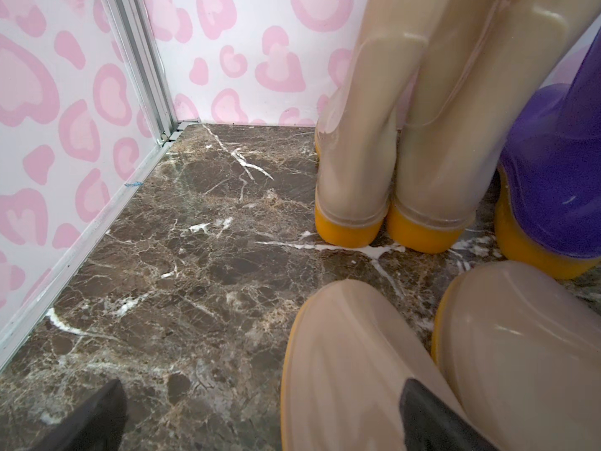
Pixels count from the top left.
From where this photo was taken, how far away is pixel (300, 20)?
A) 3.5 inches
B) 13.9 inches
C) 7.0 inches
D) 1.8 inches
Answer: B) 13.9 inches
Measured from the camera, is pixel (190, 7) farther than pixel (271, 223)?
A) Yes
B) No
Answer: A) Yes
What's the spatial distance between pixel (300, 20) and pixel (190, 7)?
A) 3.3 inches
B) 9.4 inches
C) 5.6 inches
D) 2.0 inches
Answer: C) 5.6 inches
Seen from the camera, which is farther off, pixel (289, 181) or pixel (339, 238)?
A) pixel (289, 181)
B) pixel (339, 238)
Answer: A) pixel (289, 181)
